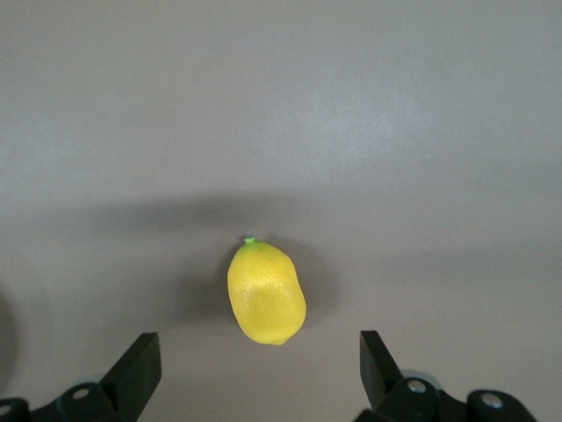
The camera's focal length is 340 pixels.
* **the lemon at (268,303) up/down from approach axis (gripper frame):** down: 2.2 cm
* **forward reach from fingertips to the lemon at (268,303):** 9.6 cm
